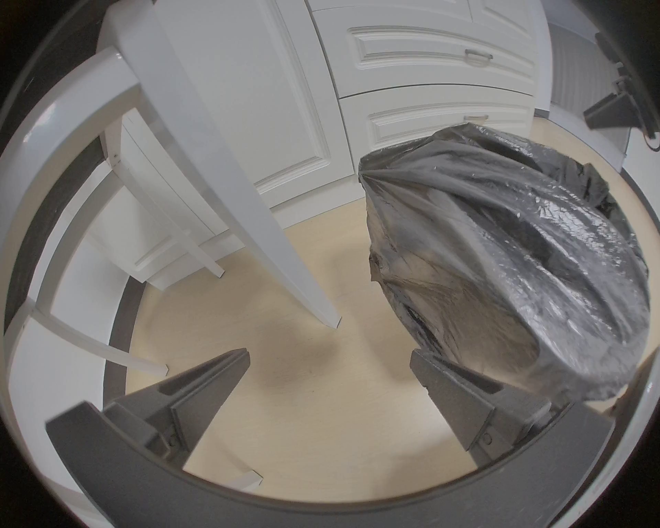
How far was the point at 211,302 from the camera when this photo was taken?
423 mm

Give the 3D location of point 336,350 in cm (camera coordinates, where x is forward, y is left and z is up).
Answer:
(28.3, -1.2, -14.6)

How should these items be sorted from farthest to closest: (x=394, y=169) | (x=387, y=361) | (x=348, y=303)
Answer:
(x=348, y=303)
(x=387, y=361)
(x=394, y=169)

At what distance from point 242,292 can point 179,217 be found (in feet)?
0.823

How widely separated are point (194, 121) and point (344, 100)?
340 mm

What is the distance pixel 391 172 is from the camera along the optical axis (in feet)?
0.348

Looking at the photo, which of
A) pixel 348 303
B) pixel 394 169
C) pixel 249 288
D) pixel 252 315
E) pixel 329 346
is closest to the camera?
pixel 394 169

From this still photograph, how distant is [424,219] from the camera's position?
9.0cm

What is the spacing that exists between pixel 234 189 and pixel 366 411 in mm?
310

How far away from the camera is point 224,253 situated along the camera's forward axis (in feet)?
1.623

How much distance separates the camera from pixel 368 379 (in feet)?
0.799

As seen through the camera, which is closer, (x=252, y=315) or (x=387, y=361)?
(x=387, y=361)

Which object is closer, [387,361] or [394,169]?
[394,169]

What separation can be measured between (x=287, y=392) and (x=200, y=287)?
1.346ft

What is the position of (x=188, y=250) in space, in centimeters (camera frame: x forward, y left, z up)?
(36.4, 34.5, 3.4)

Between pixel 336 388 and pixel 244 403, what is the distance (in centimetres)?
18.2

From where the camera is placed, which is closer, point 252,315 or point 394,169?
point 394,169

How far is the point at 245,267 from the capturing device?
0.458 meters

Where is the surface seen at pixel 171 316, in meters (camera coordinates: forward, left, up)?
(0.440, 0.507, -0.166)

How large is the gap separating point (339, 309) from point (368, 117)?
400 millimetres

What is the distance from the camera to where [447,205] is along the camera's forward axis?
81 millimetres

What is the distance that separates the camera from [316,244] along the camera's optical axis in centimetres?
43.0

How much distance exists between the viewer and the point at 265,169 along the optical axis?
13.62 inches
